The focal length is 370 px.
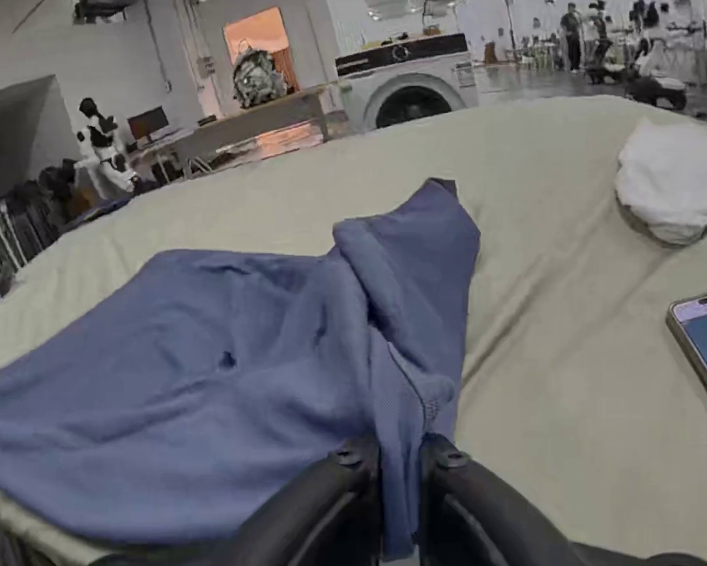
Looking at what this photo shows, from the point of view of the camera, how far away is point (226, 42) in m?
5.647

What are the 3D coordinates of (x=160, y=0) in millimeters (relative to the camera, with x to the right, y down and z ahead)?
(-3506, -4759, 4641)

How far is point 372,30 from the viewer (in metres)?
6.867

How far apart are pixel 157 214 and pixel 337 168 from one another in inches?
20.09

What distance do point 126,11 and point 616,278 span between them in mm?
7794

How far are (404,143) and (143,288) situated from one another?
607 millimetres

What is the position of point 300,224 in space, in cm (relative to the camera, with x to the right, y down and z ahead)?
(-7.6, -8.1, 51.4)

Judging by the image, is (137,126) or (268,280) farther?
(137,126)

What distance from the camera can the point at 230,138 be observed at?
1.491m

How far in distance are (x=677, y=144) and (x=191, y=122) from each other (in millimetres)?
6855

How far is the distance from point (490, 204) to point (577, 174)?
14.3 cm

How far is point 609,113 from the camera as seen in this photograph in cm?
66.4

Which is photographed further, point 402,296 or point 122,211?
point 122,211

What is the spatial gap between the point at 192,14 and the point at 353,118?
6128mm

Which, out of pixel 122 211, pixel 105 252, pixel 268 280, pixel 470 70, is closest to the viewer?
pixel 268 280

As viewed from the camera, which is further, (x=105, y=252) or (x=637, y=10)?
(x=637, y=10)

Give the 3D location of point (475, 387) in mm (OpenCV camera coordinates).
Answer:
(74, 65, 213)

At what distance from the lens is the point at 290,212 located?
570 mm

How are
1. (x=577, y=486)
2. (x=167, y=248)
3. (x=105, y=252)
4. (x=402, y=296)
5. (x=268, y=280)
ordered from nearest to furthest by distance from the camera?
(x=577, y=486) → (x=402, y=296) → (x=268, y=280) → (x=167, y=248) → (x=105, y=252)

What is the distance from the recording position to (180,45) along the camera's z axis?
5.086 m

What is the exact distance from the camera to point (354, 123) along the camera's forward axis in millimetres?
1571

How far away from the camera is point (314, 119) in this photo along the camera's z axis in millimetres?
1501

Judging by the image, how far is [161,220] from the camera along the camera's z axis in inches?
31.73
